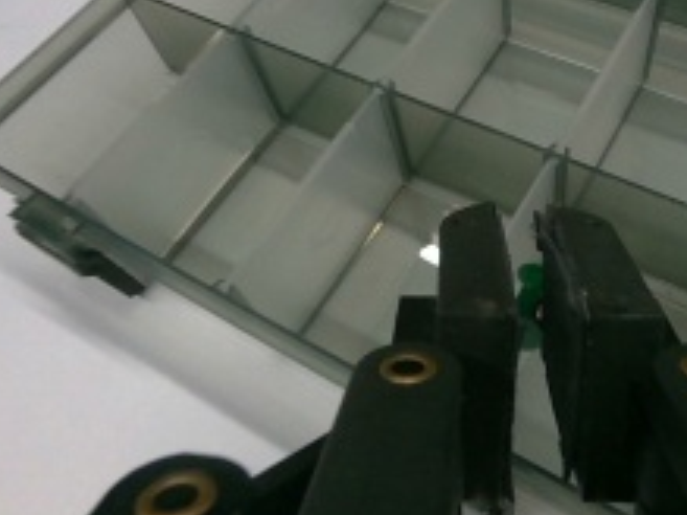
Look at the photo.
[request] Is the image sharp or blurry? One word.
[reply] Blurry
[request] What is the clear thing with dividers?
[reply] A compartment organizer box
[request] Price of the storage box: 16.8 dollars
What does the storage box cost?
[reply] 16.8 dollars
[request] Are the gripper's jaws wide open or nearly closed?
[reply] Nearly closed
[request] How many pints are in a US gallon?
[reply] 8 pints
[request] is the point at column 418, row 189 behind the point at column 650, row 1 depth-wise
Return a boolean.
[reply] true
